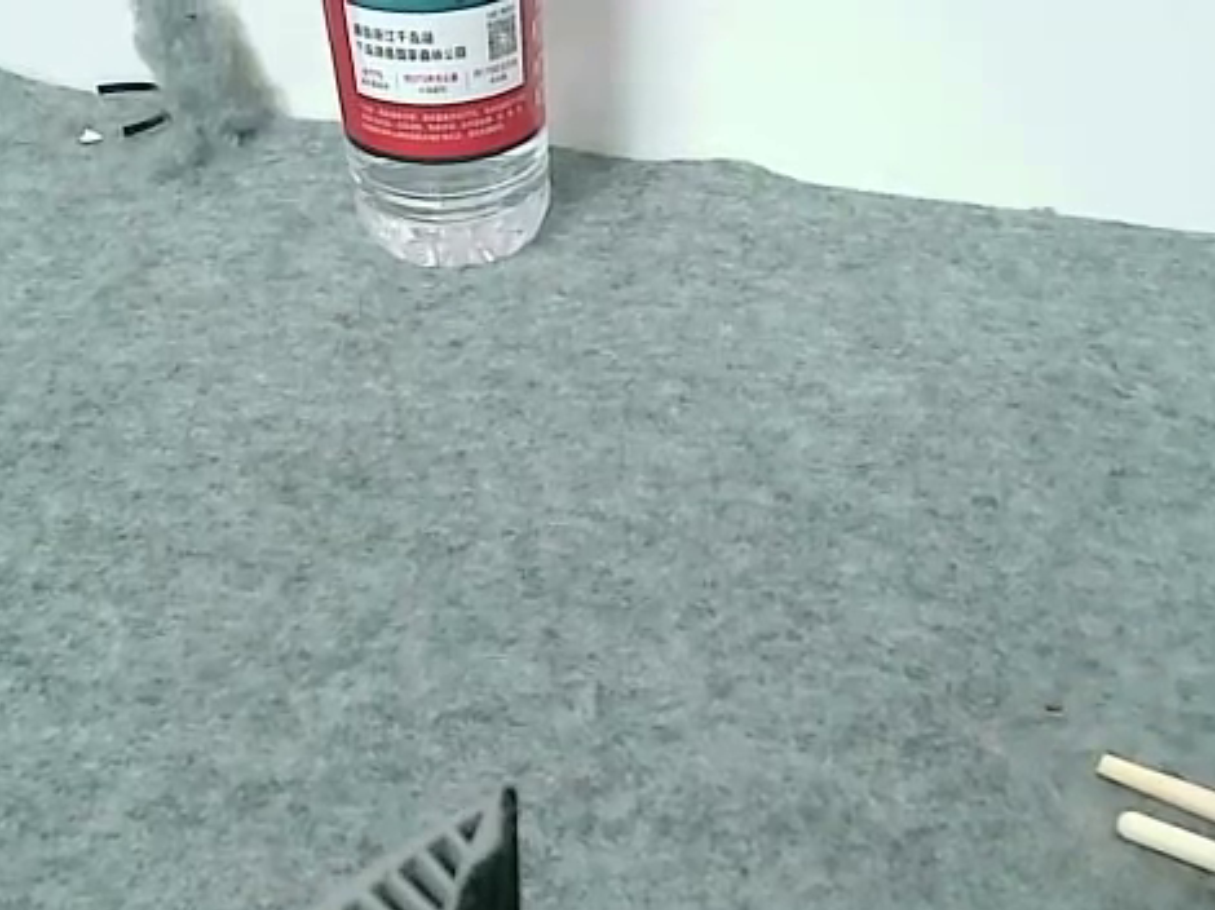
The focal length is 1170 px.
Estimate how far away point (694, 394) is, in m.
0.320
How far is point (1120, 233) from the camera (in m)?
0.375
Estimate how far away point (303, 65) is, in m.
0.423
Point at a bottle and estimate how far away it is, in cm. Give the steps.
Position in the image: (435, 117)
Edges: (346, 136), (547, 125)
Apparent size = sqrt((547 - 346)**2 + (136 - 125)**2) = 201 px
Real size ~ 5.9 cm
Distance from the camera = focal length * real size / apparent size = 1170 * 5.9 / 201 = 34.3 cm
